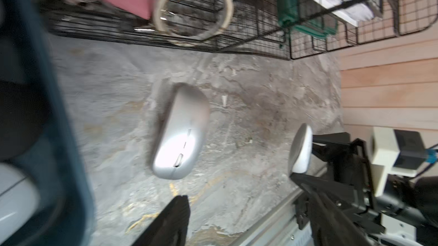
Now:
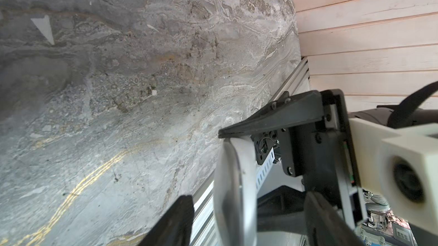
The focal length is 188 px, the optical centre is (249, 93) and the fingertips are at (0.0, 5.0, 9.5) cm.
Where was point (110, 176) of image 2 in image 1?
[222, 183]
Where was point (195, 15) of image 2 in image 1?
[278, 101]
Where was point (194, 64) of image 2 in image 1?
[272, 130]
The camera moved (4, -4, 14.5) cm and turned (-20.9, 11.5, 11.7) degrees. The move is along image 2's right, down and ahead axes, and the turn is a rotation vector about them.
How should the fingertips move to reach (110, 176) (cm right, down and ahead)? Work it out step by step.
In image 1: (222, 183)
Lens distortion: small
Without the rotation = (222, 183) rotated by (20.9, -11.5, -11.7) degrees = (198, 117)
Shift in x = 198 - 110 = 88 px
Pixels from centre = 198 - 249 = -51 px
Depth = (focal length × move right - pixels from centre × move ahead) / shift = (188 × 4 - (-51) × 14.5) / 88 = (752 - (-739.5)) / 88 = 1491.5 / 88 = 16.9 cm
Right of the camera ≈ -12.5 cm
Down from the camera ≈ 7.0 cm
Offset = (right, down, depth) - fingertips = (-12.5, 7.0, 16.9) - (0.0, 5.0, 9.5) = (-12.5, 2.0, 7.4) cm
Would closing now pinch that exact spot? no
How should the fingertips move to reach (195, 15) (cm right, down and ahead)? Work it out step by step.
In image 1: (278, 101)
Lens distortion: small
Without the rotation = (278, 101) rotated by (20.9, -11.5, -11.7) degrees = (234, 28)
Shift in x = 234 - 195 = 39 px
Pixels from centre = 234 - 249 = -15 px
Depth = (focal length × move right - pixels from centre × move ahead) / shift = (188 × 4 - (-15) × 14.5) / 39 = (752 - (-217.5)) / 39 = 969.5 / 39 = 24.9 cm
Right of the camera ≈ -7.1 cm
Down from the camera ≈ -9.7 cm
Offset = (right, down, depth) - fingertips = (-7.1, -9.7, 24.9) - (0.0, 5.0, 9.5) = (-7.1, -14.7, 15.4) cm
Would closing now pinch that exact spot? no
